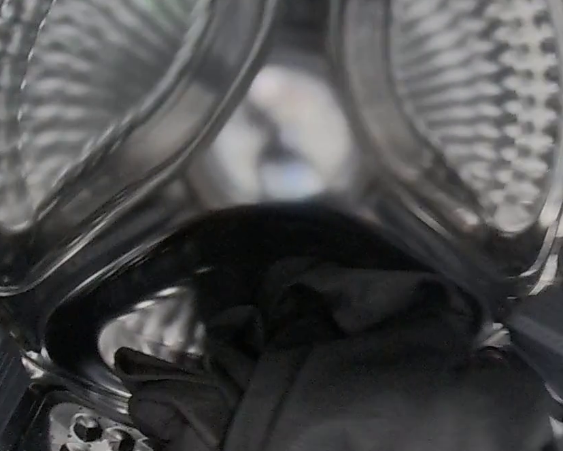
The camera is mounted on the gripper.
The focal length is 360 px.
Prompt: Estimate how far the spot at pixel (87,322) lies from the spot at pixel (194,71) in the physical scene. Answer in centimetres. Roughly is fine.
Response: 18 centimetres

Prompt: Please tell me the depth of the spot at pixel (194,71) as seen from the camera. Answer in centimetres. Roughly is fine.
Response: 19 centimetres

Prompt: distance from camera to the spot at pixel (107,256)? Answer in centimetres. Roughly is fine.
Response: 22 centimetres

